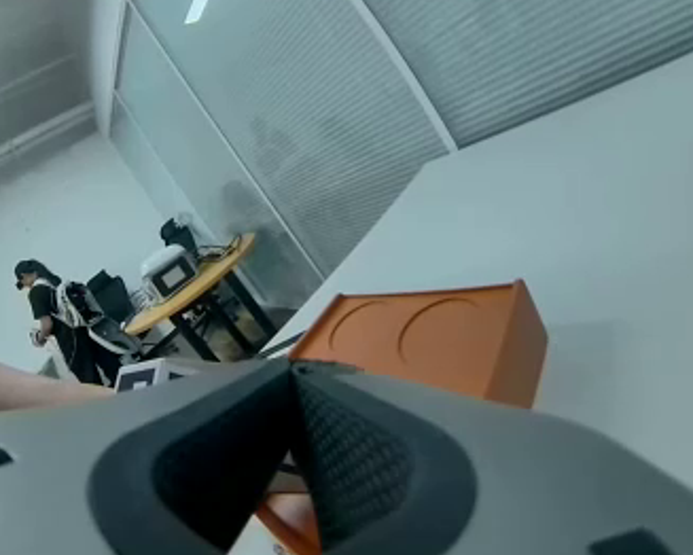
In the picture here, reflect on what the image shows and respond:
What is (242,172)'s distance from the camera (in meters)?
1.661

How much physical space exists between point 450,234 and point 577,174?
0.754 ft

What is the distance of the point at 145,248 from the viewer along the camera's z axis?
10.527ft

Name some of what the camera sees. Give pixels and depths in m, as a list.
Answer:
- box (435, 339): 0.292 m

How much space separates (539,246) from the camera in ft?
1.307

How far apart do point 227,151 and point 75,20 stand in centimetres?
211.9

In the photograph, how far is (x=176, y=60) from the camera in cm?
129.4

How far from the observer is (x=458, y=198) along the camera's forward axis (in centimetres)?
64.8

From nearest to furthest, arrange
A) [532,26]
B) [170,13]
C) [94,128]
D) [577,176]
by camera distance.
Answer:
1. [577,176]
2. [532,26]
3. [170,13]
4. [94,128]

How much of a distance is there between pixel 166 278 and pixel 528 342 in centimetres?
177.9

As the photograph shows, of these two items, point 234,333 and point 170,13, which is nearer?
point 170,13

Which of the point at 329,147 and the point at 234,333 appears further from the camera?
the point at 234,333

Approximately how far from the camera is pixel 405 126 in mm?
954

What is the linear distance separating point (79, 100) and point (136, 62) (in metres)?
1.920

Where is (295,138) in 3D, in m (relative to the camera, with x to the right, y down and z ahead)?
(-0.209, -0.590, 1.262)

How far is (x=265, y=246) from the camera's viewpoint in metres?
2.118

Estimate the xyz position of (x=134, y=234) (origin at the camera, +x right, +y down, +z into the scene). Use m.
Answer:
(-2.394, -0.406, 3.123)

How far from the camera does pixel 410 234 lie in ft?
2.152
